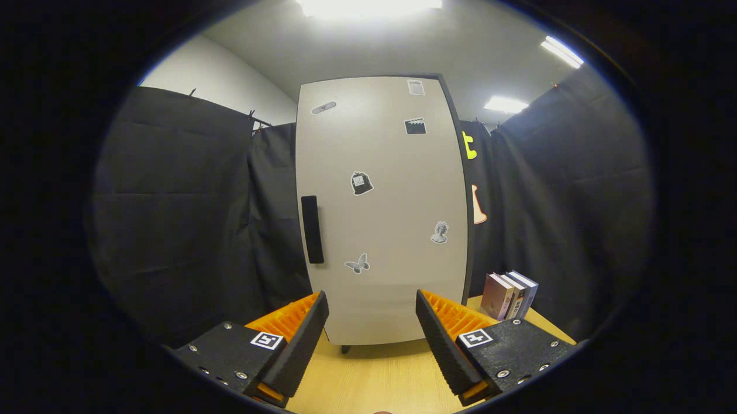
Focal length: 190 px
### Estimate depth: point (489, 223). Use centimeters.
Roughly 106.8cm

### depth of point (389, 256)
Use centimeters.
Roughly 34.5cm

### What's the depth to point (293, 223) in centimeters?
Roughly 99.4cm

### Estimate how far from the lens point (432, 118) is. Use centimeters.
Roughly 34.1cm

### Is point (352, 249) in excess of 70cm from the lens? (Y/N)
N

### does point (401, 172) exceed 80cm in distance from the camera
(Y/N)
N

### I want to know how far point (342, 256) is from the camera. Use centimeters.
Roughly 34.5cm

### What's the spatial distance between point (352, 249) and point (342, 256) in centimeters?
Roughly 2.6cm

